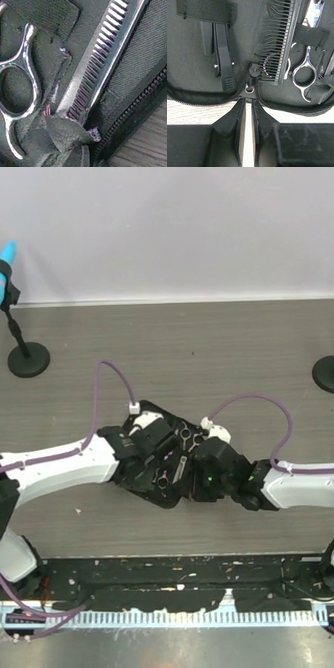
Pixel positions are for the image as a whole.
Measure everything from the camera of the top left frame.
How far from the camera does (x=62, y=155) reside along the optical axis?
0.494 feet

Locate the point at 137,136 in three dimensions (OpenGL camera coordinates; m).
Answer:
(0.021, -0.021, -0.137)

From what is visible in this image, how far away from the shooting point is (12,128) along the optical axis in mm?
161

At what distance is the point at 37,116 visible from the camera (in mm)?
154

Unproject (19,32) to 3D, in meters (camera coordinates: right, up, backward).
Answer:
(-0.026, 0.020, -0.149)

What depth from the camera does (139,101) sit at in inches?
5.07

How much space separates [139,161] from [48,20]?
6.5 centimetres

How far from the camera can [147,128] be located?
0.134m

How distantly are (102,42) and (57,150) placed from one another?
2.02 inches

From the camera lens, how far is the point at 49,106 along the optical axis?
15.0 centimetres

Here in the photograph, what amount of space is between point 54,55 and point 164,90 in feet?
0.153

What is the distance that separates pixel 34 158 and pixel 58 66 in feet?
0.149

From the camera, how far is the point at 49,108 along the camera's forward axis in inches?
5.90

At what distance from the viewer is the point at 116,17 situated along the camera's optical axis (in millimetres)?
127

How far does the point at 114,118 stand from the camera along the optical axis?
5.33 inches

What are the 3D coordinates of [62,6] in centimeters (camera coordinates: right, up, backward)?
(-0.7, 2.8, -13.6)
